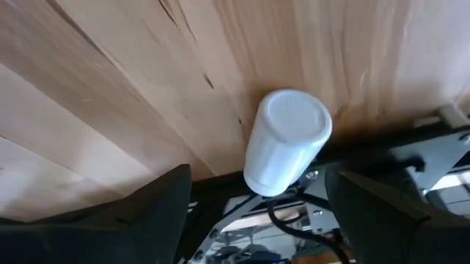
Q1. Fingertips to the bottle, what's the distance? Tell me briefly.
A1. Around 24 millimetres, I'd say.

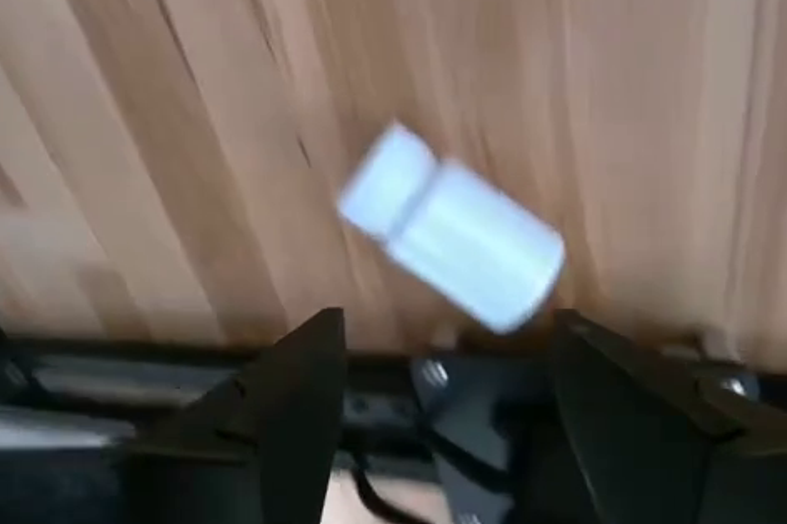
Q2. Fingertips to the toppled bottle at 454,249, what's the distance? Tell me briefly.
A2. Around 62 millimetres, I'd say.

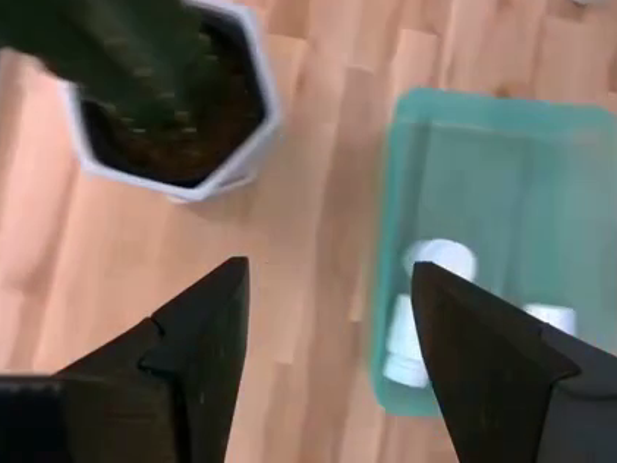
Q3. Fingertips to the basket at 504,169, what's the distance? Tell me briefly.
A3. Around 389 millimetres, I'd say.

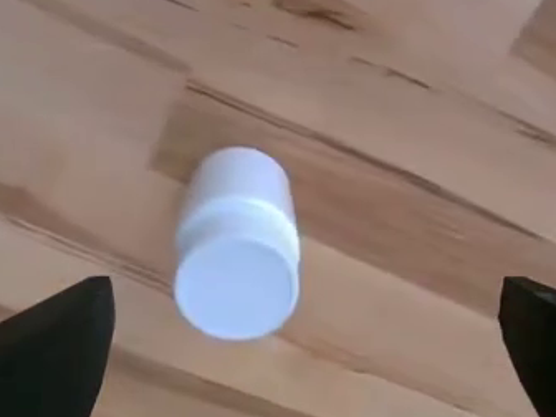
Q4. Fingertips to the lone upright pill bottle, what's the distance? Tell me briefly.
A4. Around 44 millimetres, I'd say.

